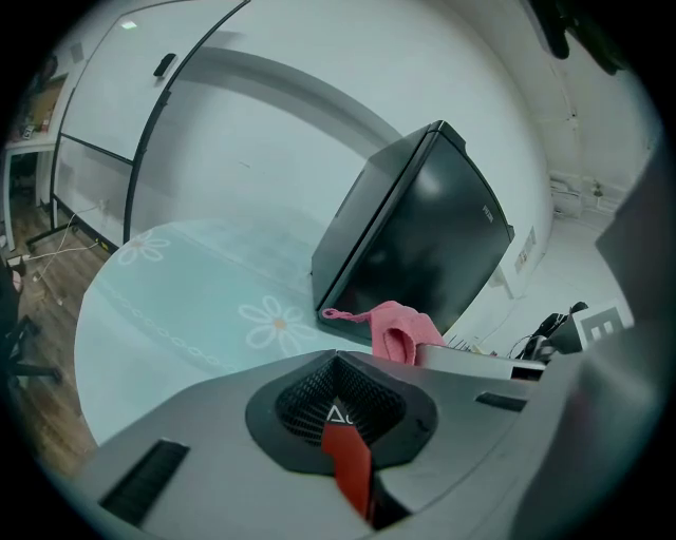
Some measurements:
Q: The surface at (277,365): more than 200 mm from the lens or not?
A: Nope.
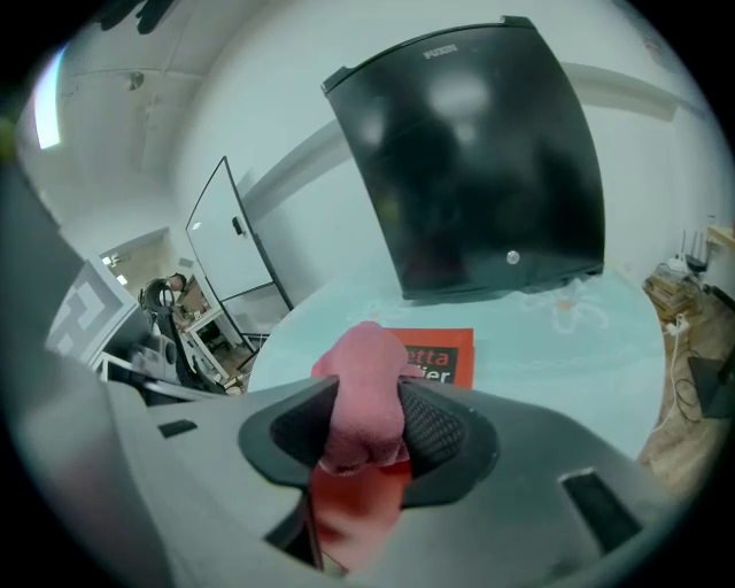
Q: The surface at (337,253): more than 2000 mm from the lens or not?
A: Nope.
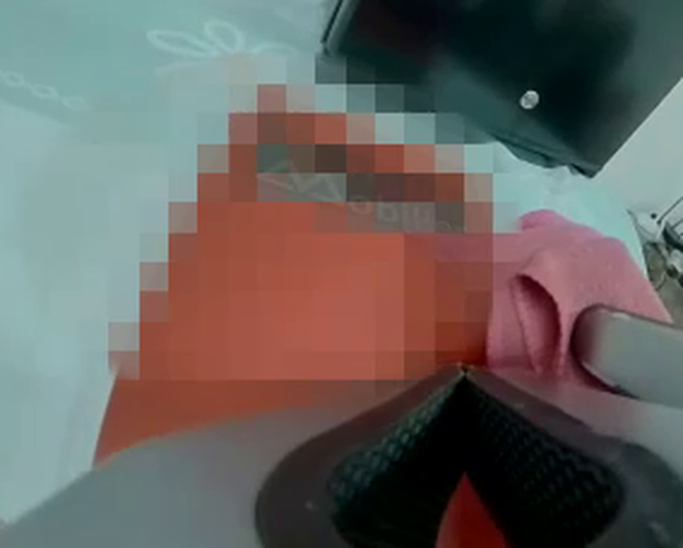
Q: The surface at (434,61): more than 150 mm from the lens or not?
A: Yep.
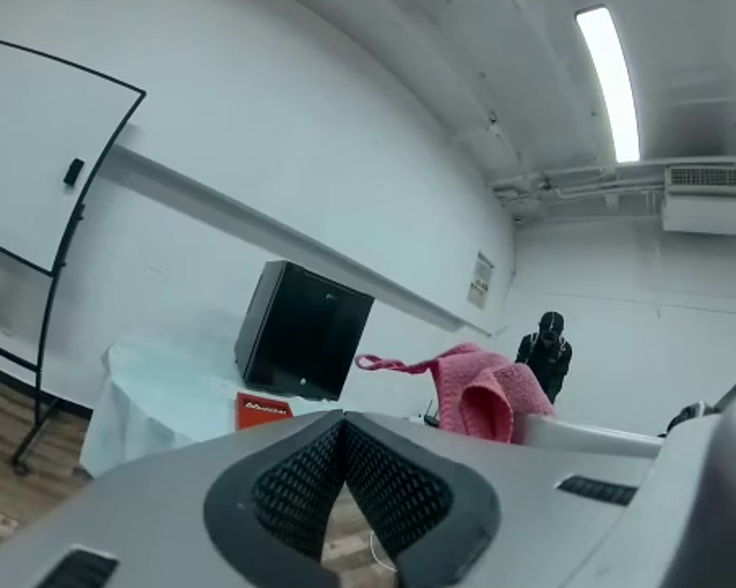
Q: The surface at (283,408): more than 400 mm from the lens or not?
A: Yep.
